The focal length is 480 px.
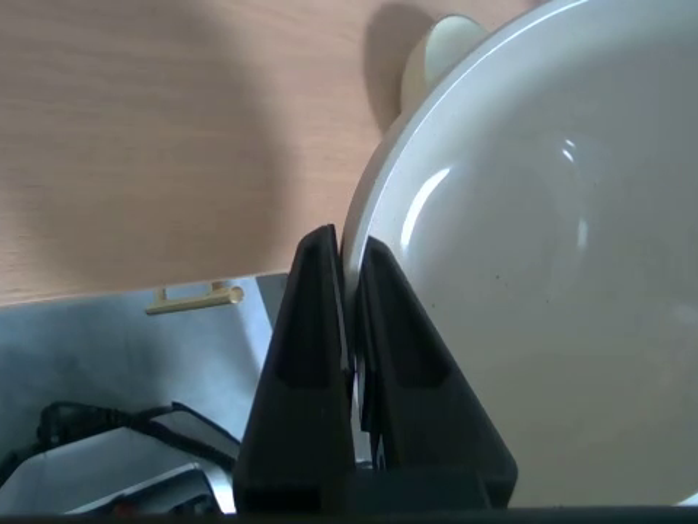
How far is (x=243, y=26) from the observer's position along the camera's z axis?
22.5 cm

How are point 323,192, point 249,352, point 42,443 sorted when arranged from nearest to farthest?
point 323,192 < point 42,443 < point 249,352

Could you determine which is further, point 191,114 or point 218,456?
point 218,456

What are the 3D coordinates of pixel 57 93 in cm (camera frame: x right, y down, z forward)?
(-10.3, -6.0, 15.9)

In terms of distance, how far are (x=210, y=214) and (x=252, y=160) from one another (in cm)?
3.6

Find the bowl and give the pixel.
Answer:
(601, 277)

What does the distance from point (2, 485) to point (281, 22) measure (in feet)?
2.745

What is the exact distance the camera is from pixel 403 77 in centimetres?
31.0

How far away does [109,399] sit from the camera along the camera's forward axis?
875 mm

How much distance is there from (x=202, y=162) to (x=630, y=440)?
0.196 meters

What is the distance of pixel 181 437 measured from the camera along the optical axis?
2.727ft

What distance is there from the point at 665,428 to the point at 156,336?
0.933m

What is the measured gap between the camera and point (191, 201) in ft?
0.610

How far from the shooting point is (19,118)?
149mm

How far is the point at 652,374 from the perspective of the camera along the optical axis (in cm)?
18.6

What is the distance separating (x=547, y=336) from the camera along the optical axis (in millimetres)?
186

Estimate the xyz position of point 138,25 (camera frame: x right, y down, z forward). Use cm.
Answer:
(-8.6, -9.7, 18.7)

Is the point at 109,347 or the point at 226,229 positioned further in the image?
the point at 109,347
